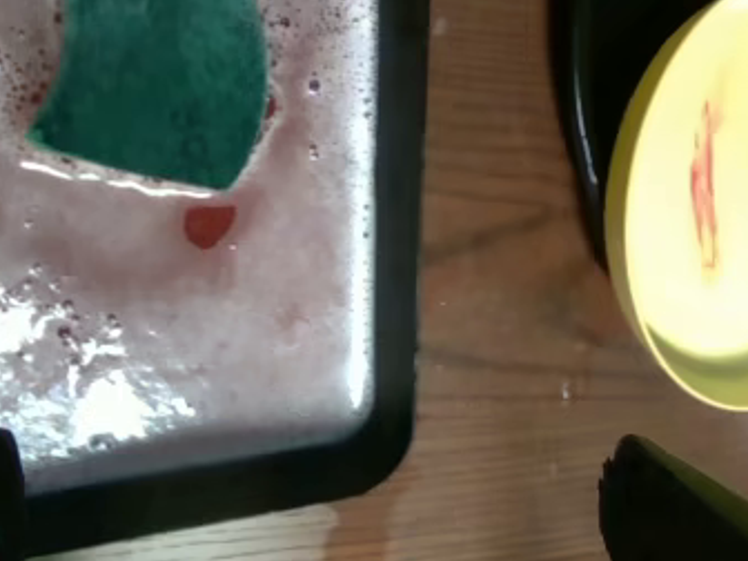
[request] How much space is there between your fingertips and the black tray at <103, 513>? Answer in cm. Reply in plain English.
[reply] The black tray at <103, 513> is 19.2 cm away.
